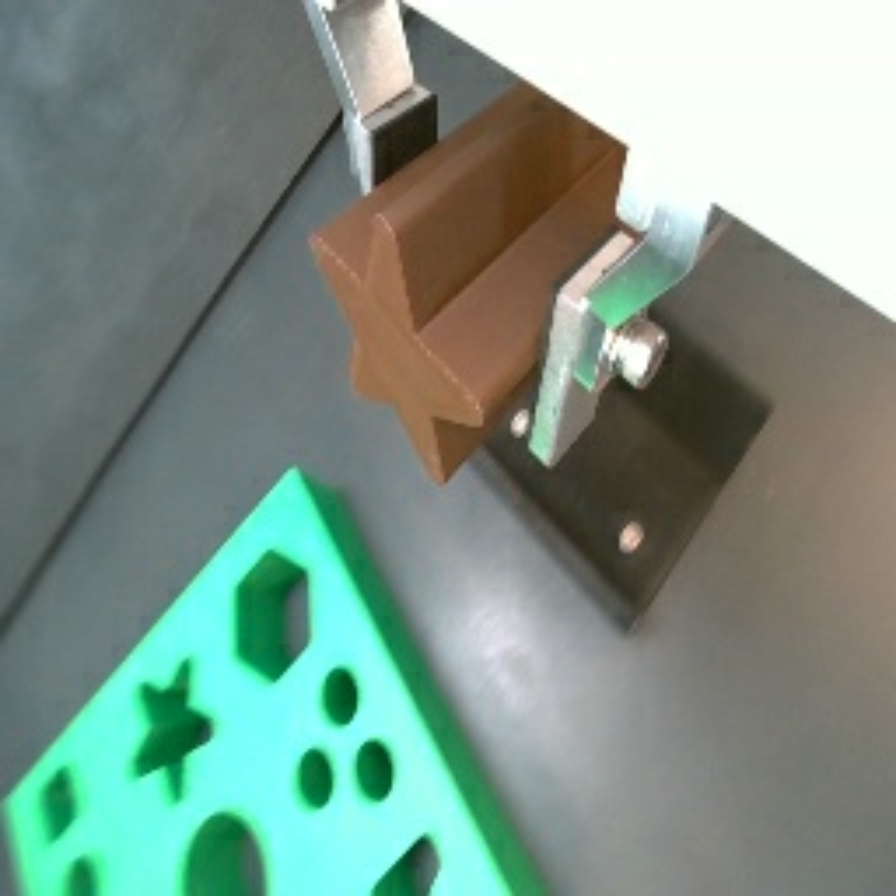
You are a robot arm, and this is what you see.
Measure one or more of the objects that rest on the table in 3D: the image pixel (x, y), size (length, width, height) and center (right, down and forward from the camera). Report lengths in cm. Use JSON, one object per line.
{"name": "black metal bracket", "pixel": [631, 495], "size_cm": [10.6, 10.4, 6.4], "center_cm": [8.2, -0.4, 27.8]}

